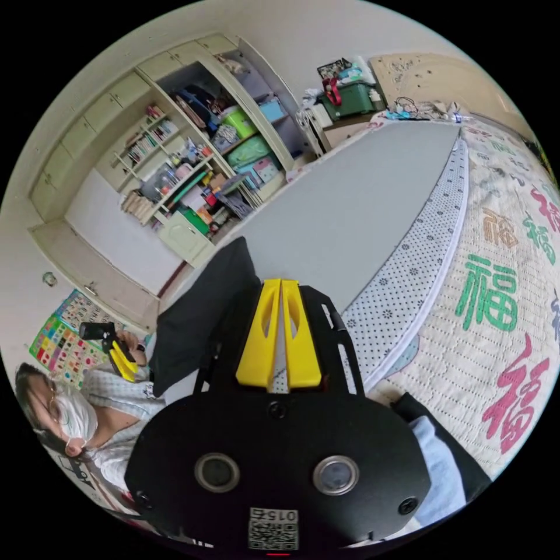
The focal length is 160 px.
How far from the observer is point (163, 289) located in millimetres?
2643

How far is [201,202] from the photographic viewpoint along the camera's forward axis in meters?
2.146

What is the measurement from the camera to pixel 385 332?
167 millimetres

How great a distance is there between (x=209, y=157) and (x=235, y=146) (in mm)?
447

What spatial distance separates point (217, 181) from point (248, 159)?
1.798 ft

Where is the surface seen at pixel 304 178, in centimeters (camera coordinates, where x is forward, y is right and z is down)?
(59.7, 9.5, -43.7)

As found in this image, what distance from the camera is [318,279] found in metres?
0.270

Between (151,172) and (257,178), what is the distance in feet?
5.603

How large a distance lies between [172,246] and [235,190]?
1.128 meters

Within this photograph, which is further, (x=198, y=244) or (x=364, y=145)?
(x=198, y=244)

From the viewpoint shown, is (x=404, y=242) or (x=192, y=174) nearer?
(x=404, y=242)

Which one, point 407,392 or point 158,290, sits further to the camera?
point 158,290

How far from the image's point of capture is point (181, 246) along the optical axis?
1.997m

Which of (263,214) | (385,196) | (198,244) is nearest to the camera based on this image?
(385,196)

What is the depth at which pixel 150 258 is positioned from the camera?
2.291m

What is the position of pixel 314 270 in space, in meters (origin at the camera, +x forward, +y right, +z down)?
(0.284, 0.059, -0.023)

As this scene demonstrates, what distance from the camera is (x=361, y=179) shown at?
0.374 m

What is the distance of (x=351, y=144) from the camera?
2.071 feet

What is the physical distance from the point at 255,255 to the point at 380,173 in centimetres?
42.2

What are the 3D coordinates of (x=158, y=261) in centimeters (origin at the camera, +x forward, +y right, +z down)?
(239.6, -214.1, -39.1)

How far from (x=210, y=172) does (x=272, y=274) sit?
249.4cm

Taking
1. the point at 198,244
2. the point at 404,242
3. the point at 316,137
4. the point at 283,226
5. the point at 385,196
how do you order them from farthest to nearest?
the point at 198,244, the point at 316,137, the point at 283,226, the point at 385,196, the point at 404,242

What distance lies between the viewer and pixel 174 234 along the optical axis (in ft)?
6.183
